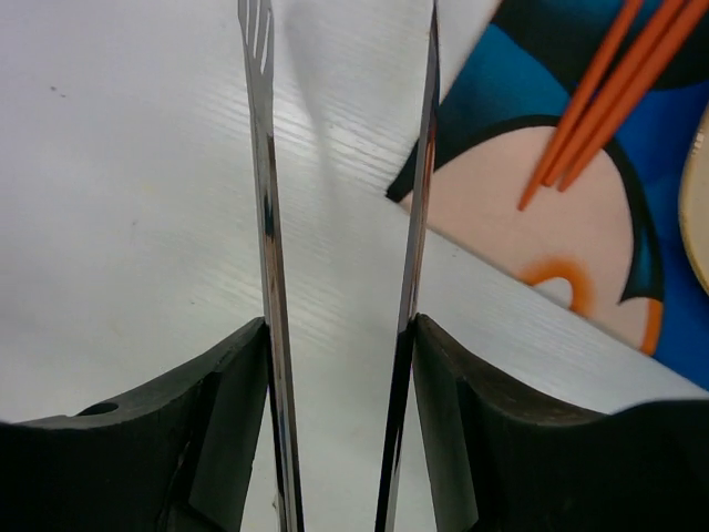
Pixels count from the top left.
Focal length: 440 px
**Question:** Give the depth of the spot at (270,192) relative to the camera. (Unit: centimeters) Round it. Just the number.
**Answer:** 23

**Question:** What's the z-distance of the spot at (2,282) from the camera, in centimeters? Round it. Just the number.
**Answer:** 26

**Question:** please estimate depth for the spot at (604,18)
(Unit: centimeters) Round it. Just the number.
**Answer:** 19

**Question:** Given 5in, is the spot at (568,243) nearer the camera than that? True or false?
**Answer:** false

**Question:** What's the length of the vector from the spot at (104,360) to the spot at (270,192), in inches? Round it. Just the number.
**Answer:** 6

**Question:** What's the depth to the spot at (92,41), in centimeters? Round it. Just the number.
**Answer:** 24

